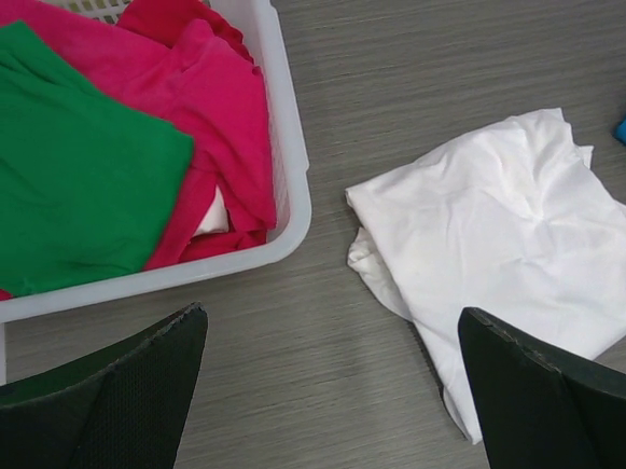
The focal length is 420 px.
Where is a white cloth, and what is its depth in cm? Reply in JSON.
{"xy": [501, 223], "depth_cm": 36.1}
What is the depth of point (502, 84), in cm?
43.6
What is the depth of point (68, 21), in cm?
33.2
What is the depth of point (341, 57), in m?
0.440
